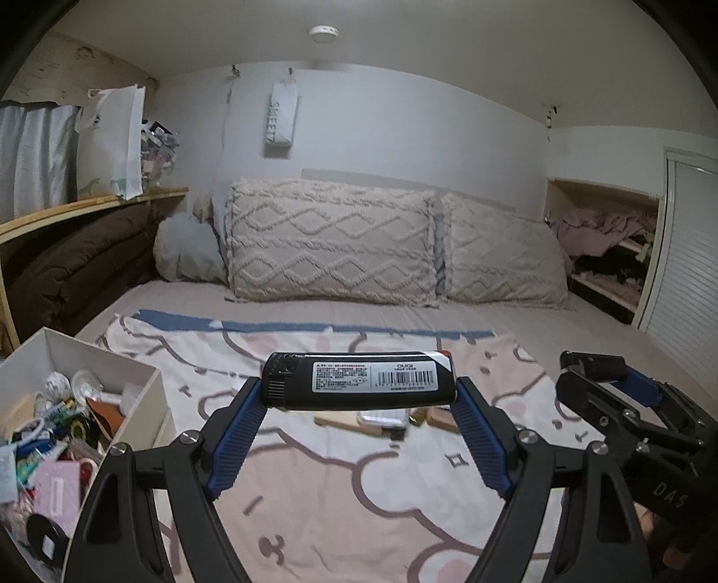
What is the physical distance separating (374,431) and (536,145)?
1.716 m

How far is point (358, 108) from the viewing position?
3.313 feet

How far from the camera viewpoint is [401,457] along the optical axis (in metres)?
0.322

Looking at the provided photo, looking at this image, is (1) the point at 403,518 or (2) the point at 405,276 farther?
(2) the point at 405,276

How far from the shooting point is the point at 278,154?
106.0cm

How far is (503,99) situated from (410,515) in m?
1.743

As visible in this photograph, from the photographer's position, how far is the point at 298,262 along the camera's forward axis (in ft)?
2.536

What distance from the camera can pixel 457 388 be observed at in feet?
0.335

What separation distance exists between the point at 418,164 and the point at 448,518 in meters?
1.313

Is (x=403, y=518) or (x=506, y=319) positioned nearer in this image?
(x=403, y=518)

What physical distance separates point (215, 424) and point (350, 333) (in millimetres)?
472

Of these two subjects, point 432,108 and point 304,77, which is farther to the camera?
point 432,108

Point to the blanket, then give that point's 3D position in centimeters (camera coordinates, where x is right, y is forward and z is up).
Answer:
[341,493], at (-1.6, 26.6, -21.4)

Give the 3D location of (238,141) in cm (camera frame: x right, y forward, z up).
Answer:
(-53.0, 100.5, 75.6)

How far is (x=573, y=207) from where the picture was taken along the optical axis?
128.6cm

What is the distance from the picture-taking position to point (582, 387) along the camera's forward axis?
99 mm

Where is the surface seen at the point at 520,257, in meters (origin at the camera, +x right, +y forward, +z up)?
(0.642, 0.927, 0.198)

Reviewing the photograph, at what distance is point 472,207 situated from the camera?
2.937 ft
